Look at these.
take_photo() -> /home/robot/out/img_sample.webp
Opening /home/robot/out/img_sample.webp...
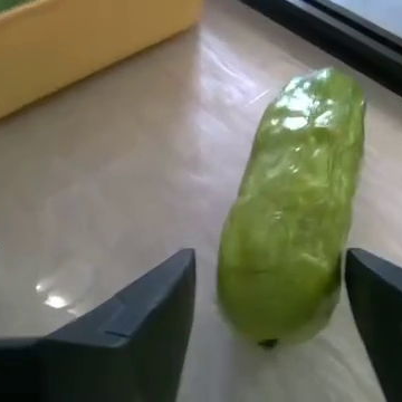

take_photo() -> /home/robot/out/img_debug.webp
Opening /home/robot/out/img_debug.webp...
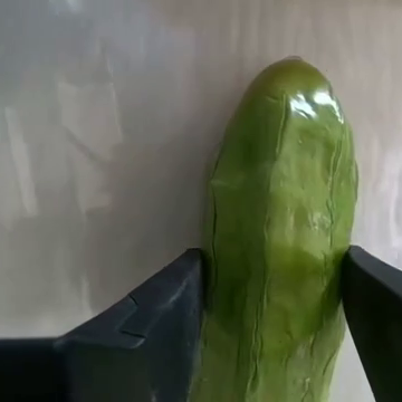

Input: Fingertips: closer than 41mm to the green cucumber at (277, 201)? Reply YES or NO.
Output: YES
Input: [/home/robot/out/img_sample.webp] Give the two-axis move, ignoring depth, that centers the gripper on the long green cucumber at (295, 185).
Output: right: 6mm / up: 20mm
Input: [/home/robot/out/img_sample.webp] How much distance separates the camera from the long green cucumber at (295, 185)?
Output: about 115mm
